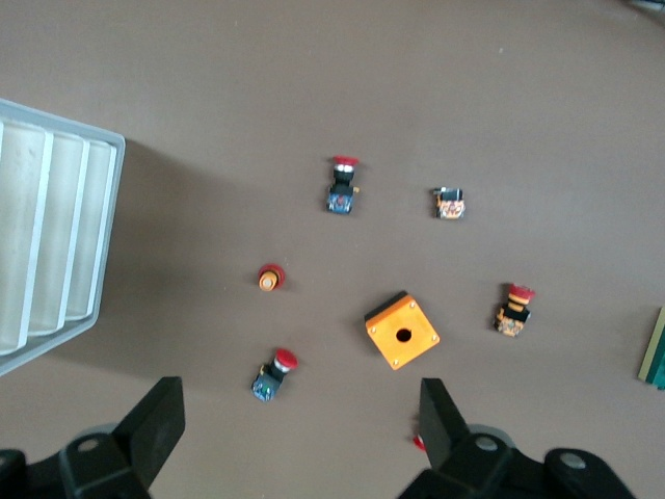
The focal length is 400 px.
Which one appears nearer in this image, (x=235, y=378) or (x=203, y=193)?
(x=203, y=193)

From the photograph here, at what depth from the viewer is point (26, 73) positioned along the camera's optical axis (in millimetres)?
558

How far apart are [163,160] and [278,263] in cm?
22.3

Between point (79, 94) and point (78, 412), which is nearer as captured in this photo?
point (79, 94)

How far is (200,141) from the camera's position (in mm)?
576

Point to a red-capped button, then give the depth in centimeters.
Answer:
(273, 375), 60.3 centimeters

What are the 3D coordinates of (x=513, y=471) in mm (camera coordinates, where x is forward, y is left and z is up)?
(101, -45, -55)

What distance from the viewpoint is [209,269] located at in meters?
0.604

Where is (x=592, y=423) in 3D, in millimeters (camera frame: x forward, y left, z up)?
(653, -421, -277)

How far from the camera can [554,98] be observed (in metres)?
0.575

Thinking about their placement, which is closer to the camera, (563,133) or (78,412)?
(563,133)

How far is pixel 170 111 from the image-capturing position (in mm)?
569

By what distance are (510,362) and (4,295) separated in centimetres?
68.3

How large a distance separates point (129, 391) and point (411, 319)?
1.492 feet

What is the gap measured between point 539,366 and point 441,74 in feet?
1.551

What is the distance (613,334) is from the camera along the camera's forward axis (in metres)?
0.631

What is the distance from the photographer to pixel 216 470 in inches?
25.72

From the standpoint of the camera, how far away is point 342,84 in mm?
568
